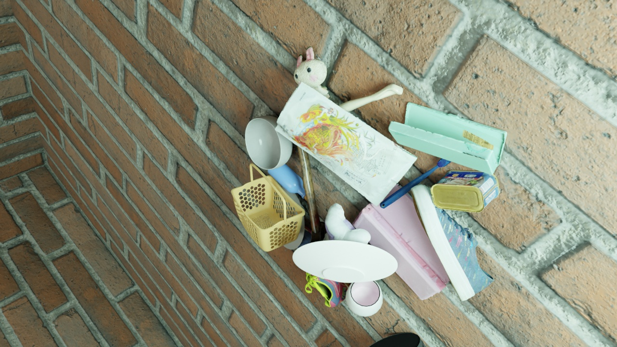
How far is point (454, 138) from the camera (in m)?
0.729
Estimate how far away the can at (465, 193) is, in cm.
77.4
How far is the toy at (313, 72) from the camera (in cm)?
92.5
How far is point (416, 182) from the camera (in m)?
0.847
